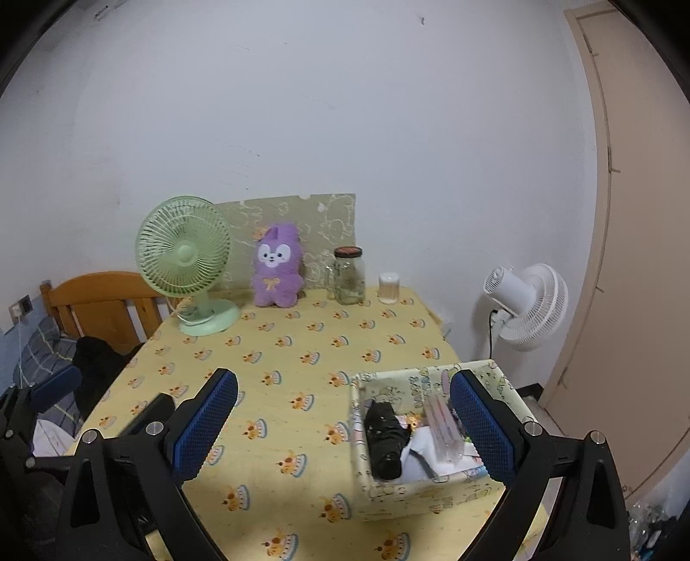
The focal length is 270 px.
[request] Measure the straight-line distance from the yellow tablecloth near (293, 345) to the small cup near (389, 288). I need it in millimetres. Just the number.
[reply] 299
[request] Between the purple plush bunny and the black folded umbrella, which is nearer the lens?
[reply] black folded umbrella
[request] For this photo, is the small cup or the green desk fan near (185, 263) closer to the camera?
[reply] green desk fan
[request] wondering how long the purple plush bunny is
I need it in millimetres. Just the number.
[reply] 228
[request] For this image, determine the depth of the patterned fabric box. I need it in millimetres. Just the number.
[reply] 180
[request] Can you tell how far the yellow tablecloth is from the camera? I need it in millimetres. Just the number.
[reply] 540
